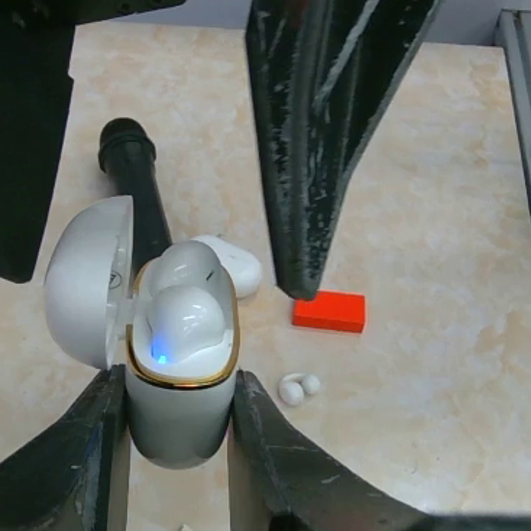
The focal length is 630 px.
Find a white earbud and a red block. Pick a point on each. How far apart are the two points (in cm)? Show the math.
White earbud: pixel (185, 310), depth ≈ 12.0 cm
Red block: pixel (334, 313), depth ≈ 44.9 cm
Offset across the image ≈ 11.2 cm
Depth offset = 44.9 - 12.0 = 32.9 cm
Straight-line distance = √(offset across the image² + depth offset²) = √(11.2² + 32.9²) = 34.8 cm
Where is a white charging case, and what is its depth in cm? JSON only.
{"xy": [181, 394], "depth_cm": 11.5}
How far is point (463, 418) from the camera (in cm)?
40.7
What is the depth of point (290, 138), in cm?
10.9
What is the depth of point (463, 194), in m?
0.53
